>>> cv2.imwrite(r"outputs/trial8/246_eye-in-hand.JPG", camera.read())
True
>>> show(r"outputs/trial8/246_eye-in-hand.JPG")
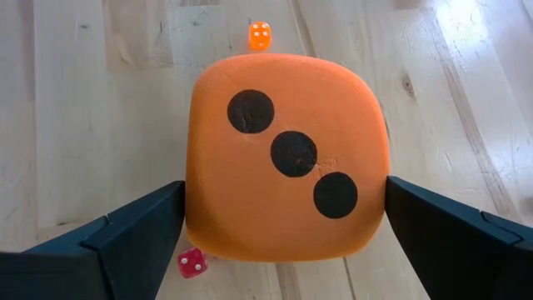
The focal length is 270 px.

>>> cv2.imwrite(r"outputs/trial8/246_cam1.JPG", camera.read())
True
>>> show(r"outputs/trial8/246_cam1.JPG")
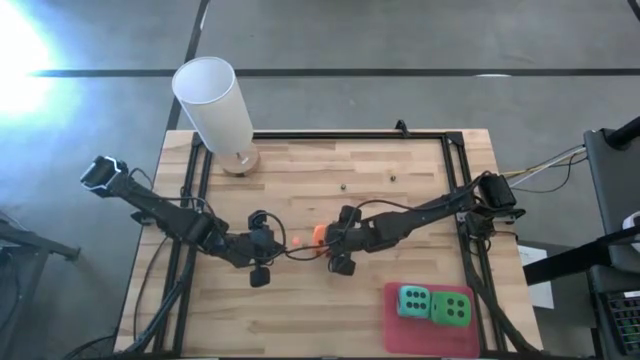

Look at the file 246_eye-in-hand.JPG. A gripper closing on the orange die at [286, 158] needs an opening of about 77 millimetres.
